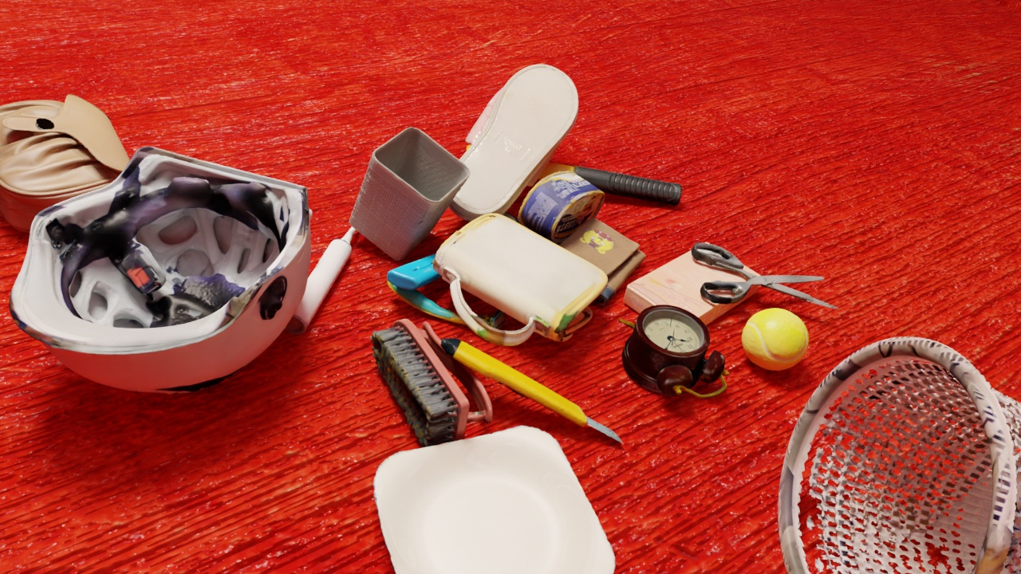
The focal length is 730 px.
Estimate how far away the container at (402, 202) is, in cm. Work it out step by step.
Edge pixels: (438, 144), (367, 239)
Actual span across the line of sight ~ 13.6 cm
Apparent span = sqrt((438 - 367)**2 + (239 - 144)**2) = 119 px
Distance from the camera = focal length * actual span / apparent span = 730 * 13.6 / 119 = 83.4 cm
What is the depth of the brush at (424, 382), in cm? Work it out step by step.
Edge pixels: (396, 321), (462, 437)
Actual span across the line of sight ~ 12.3 cm
Apparent span = sqrt((462 - 396)**2 + (437 - 321)**2) = 133 px
Distance from the camera = focal length * actual span / apparent span = 730 * 12.3 / 133 = 67.5 cm
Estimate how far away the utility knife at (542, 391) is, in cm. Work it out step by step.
Edge pixels: (441, 341), (618, 436)
Actual span across the line of sight ~ 18.5 cm
Apparent span = sqrt((618 - 441)**2 + (436 - 341)**2) = 201 px
Distance from the camera = focal length * actual span / apparent span = 730 * 18.5 / 201 = 67.2 cm
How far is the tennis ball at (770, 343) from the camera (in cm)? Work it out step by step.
Edge pixels: (741, 339), (808, 339)
Actual span across the line of sight ~ 7.0 cm
Apparent span = 808 - 741 = 67 px
Distance from the camera = focal length * actual span / apparent span = 730 * 7.0 / 67 = 76.3 cm
